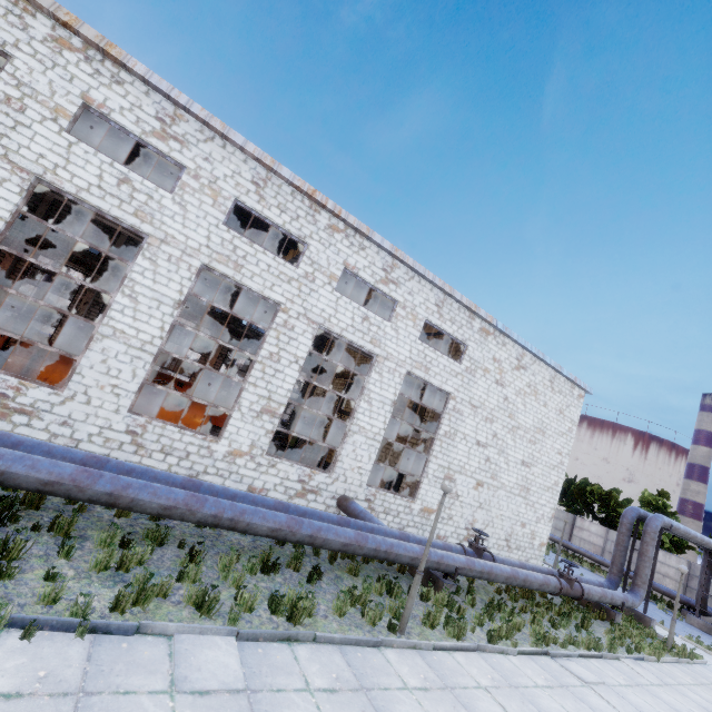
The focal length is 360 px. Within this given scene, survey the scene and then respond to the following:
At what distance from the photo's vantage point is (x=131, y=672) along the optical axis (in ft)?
14.7

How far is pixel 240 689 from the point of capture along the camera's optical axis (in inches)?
191

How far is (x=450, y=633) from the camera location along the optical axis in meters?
8.62

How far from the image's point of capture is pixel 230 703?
180 inches

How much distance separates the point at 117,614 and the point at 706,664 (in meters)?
22.8

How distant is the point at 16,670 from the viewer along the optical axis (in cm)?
396

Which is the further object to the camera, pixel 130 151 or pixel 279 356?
pixel 130 151

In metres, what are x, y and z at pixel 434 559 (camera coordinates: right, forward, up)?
(2.33, 10.57, -6.03)

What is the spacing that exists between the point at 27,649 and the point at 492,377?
17768 mm

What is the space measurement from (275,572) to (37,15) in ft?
51.5

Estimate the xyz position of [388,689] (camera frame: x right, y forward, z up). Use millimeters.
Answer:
(552, 5992, -5608)

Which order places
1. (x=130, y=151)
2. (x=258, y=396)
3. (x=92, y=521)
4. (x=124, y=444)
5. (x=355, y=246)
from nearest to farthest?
(x=92, y=521) < (x=124, y=444) < (x=258, y=396) < (x=355, y=246) < (x=130, y=151)

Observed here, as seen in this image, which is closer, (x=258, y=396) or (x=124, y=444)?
(x=124, y=444)

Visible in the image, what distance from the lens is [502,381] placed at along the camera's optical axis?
18.5 metres

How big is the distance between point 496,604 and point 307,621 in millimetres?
7926

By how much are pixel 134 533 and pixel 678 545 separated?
41.5 m

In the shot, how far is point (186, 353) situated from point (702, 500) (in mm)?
100210

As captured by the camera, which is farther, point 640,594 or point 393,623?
point 640,594

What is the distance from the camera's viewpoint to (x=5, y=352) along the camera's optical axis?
11.9m

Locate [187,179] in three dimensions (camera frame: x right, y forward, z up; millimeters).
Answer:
(-5345, 11289, 5592)

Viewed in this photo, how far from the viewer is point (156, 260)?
10898 mm

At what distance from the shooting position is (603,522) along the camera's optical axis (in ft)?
119

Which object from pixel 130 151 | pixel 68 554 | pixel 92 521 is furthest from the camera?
pixel 130 151
